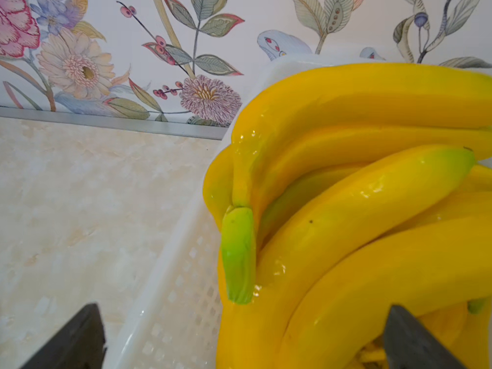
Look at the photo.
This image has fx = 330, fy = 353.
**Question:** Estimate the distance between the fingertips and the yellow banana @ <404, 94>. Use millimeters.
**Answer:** Roughly 173 millimeters

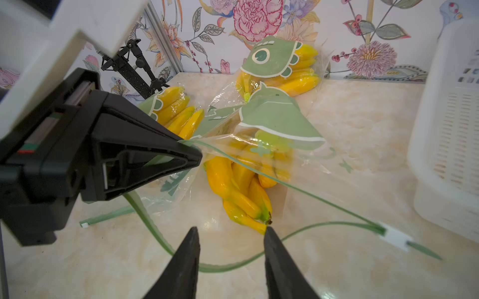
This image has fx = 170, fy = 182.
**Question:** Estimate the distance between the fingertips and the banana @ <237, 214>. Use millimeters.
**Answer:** Roughly 111 millimeters

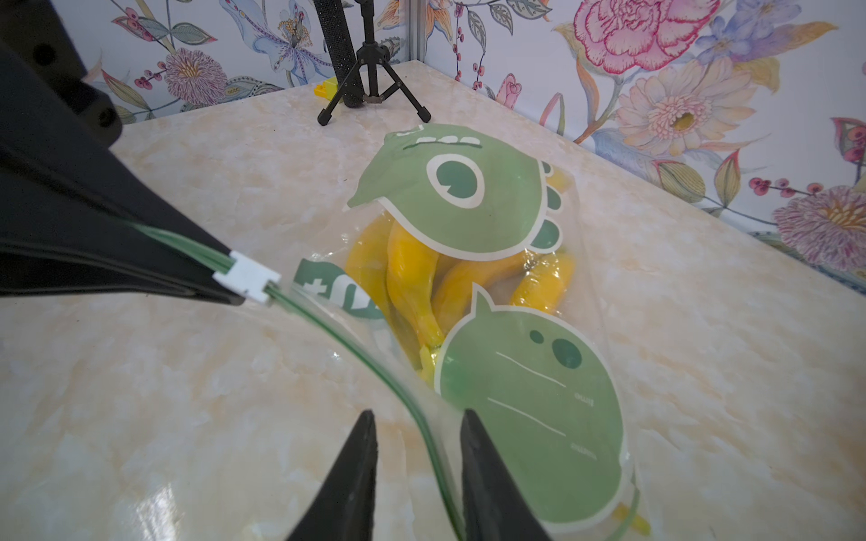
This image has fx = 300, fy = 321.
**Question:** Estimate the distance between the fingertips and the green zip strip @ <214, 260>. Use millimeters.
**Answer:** Roughly 76 millimeters

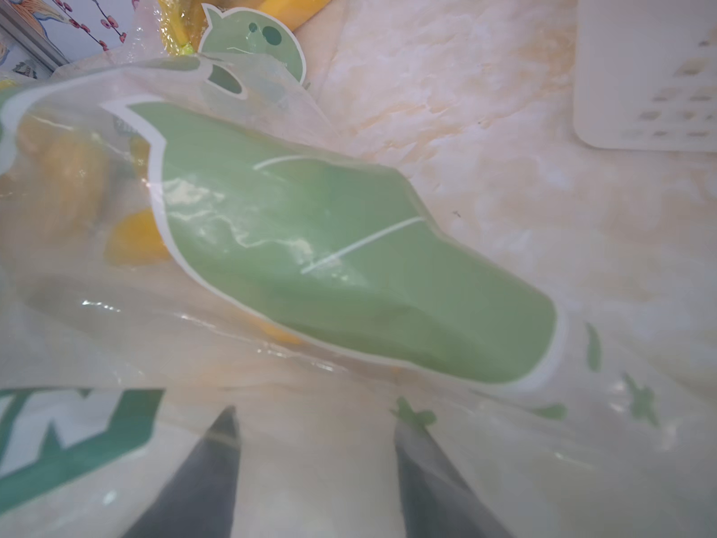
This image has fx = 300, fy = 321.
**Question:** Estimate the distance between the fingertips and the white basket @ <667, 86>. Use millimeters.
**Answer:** Roughly 180 millimeters

